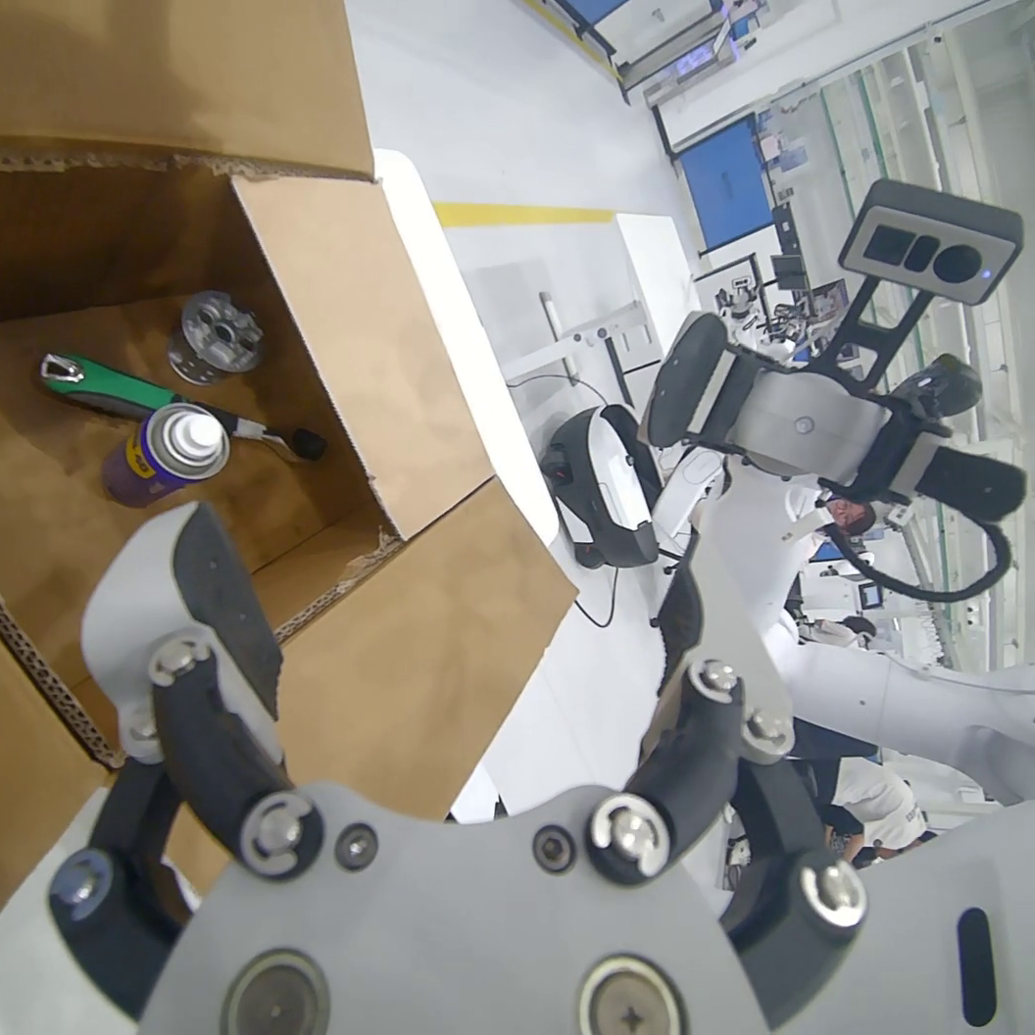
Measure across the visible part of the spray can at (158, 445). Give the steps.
Actual span ≈ 4.0 cm
Edges: (147, 419), (178, 489)
Span in pixels = √((178 - 147)² + (489 - 419)²) = 77 px
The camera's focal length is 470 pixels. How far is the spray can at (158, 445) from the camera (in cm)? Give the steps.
Depth = focal length · actual span / span in pixels = 470 · 4.0 / 77 = 24.4 cm
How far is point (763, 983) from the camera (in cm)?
5.1
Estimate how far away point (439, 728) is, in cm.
25.6
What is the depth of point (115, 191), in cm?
21.9
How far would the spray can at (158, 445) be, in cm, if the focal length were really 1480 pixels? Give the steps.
Depth = focal length · actual span / span in pixels = 1480 · 4.0 / 77 = 76.9 cm
